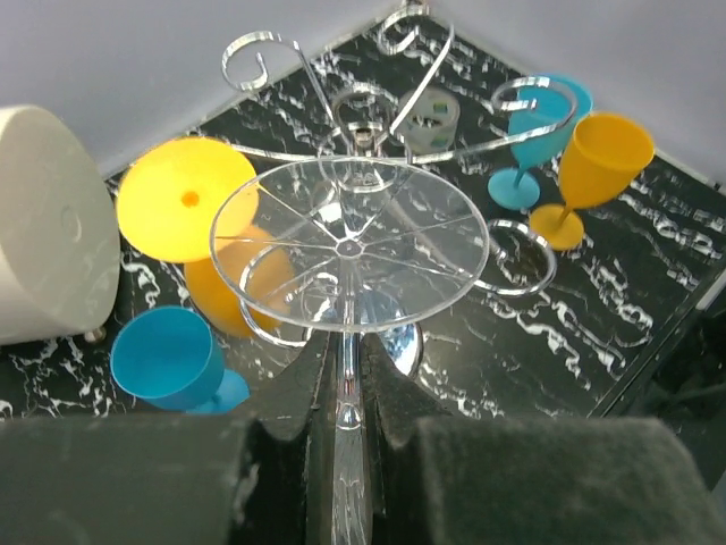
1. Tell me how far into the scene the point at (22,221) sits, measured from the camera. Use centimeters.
Its depth is about 39.2 centimeters.
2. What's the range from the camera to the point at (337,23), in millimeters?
About 824 millimeters.
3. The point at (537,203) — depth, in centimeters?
Roughly 64.0 centimeters from the viewpoint.
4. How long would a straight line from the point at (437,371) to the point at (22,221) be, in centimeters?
Approximately 44.6 centimeters.
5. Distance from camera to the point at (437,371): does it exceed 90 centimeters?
No.
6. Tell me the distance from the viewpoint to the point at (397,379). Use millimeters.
About 94 millimeters from the camera.
